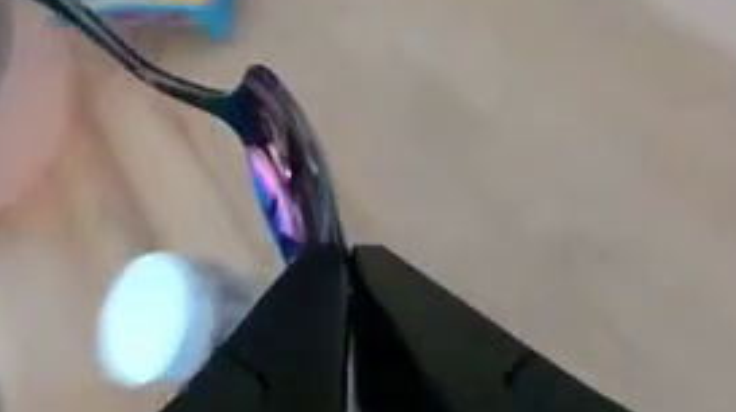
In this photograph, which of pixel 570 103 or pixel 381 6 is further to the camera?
pixel 381 6

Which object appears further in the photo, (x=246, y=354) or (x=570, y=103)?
(x=570, y=103)

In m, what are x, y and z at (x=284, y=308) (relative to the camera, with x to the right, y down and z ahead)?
(-0.008, 0.010, 0.085)

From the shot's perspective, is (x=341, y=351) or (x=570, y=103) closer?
(x=341, y=351)

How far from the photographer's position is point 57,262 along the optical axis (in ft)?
1.661

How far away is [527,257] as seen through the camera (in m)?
0.332

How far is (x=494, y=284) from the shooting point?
1.106 ft

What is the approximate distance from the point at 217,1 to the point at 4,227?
22.4 cm

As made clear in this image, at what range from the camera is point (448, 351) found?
3.04 inches

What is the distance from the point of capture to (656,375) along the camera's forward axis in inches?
11.65

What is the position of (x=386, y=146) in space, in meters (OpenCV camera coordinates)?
(0.007, -0.026, 0.384)

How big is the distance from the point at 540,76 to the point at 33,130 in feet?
1.061

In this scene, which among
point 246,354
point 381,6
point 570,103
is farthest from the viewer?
point 381,6

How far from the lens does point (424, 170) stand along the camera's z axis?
369 mm

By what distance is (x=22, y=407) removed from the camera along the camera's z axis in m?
0.488

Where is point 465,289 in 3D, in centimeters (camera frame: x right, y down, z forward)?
(3.6, 3.1, 34.5)

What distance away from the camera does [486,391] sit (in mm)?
70

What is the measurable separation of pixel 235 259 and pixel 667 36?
0.216 m

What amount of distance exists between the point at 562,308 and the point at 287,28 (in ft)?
0.677

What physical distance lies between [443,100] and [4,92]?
0.282 m

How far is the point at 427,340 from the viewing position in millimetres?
79

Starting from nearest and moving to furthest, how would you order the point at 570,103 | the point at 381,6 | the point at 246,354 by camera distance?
the point at 246,354 < the point at 570,103 < the point at 381,6

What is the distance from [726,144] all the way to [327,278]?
24.2 cm
